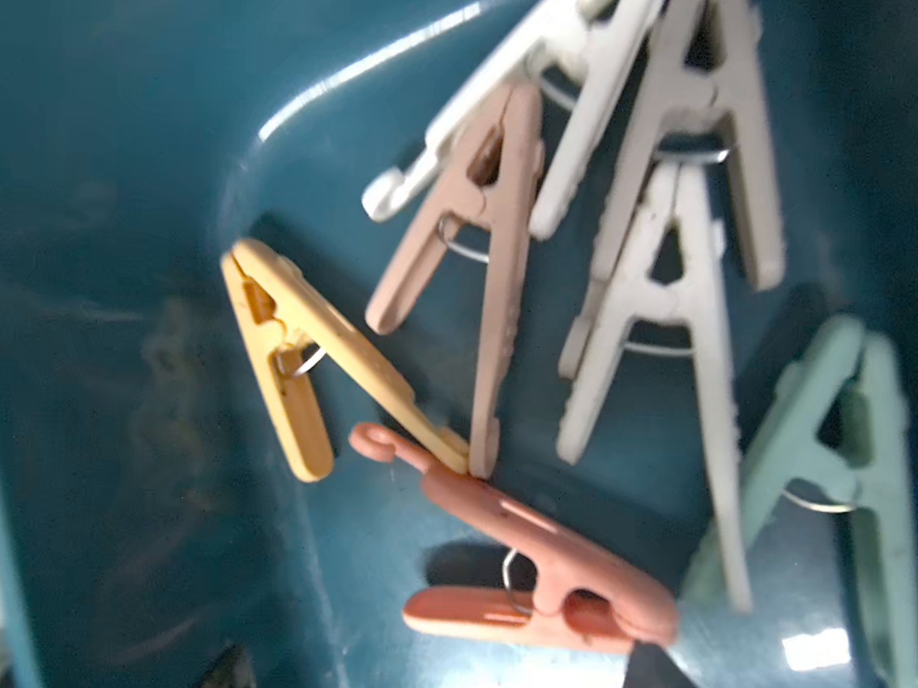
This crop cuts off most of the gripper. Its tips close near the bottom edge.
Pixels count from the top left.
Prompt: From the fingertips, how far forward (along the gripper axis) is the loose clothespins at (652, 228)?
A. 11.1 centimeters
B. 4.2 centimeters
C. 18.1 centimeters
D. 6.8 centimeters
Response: B.

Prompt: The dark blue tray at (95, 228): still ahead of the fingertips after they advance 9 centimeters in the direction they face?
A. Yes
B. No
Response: B.

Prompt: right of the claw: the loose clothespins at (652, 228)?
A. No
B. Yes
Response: B.

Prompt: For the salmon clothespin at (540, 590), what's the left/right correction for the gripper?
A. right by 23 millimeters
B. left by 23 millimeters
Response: A.

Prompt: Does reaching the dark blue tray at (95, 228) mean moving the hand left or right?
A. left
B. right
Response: A.

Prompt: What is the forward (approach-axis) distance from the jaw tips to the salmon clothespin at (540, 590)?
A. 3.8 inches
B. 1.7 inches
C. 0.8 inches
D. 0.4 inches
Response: C.

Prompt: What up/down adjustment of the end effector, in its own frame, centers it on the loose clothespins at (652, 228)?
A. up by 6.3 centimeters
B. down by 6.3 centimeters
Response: A.

